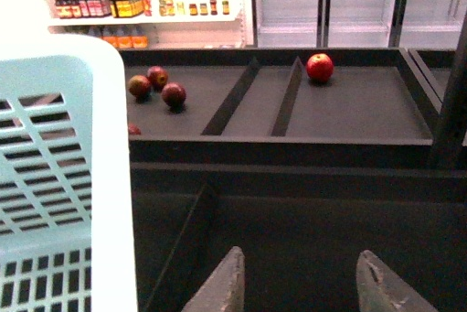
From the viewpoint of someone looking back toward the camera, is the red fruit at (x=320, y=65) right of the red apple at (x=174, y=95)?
no
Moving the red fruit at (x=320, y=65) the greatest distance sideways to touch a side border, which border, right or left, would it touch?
left
